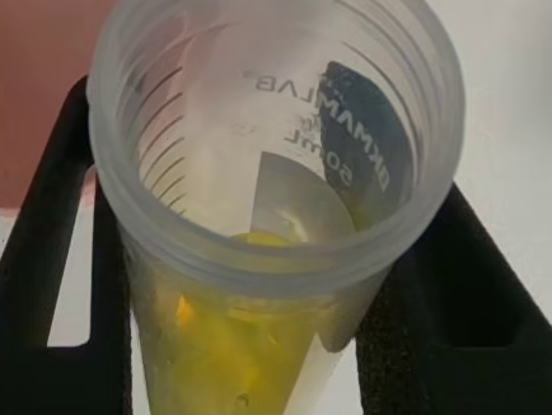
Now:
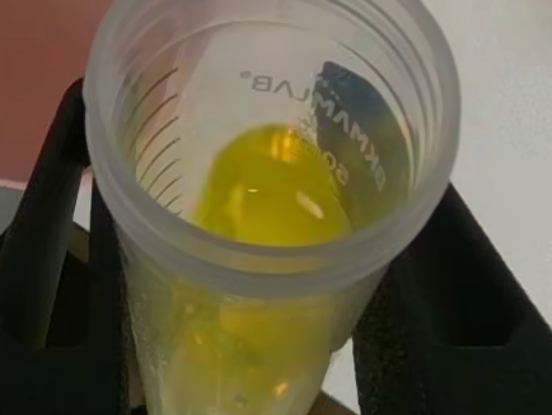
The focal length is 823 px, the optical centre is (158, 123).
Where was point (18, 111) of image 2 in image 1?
[16, 149]
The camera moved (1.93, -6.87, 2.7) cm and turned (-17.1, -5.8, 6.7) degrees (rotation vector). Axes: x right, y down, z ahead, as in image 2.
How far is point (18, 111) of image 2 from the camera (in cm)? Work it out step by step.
Same point in image 1: (16, 149)
Lens distortion: small
Corrected for the turn = (16, 149) rotated by (17.1, 5.8, -6.7) degrees = (87, -88)
Parallax in y = -88 - 111 = -199 px
Pixels from centre = -88 - 123 = -211 px
Depth = (focal length * move down - pixels from centre * move ahead) / parallax = (823 * (-6.87) - (-211) * 2.7) / (-199) = (-5654.01 - (-569.7)) / (-199) = -5084.31 / (-199) = 25.5 cm
